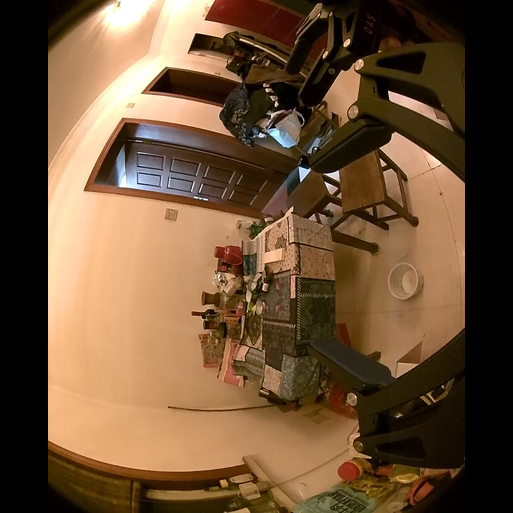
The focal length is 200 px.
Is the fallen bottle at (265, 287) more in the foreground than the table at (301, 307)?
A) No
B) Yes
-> A
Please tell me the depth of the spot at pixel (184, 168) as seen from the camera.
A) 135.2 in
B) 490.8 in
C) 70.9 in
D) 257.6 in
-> C
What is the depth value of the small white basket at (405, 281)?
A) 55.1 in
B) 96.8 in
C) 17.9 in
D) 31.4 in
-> D
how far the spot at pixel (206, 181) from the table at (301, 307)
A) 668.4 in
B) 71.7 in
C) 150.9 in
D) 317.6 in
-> B
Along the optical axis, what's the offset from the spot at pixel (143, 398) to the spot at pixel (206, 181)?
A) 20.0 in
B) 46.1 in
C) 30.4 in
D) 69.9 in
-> B
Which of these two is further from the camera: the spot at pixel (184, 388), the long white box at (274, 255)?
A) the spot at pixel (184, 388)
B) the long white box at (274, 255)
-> A
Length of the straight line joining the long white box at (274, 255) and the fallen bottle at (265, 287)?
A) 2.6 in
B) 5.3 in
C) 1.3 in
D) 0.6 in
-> B
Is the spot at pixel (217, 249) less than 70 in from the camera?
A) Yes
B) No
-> A
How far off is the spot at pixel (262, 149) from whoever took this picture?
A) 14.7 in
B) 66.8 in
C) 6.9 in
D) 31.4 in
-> B
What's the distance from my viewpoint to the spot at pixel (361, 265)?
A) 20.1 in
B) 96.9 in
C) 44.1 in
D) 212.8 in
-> C
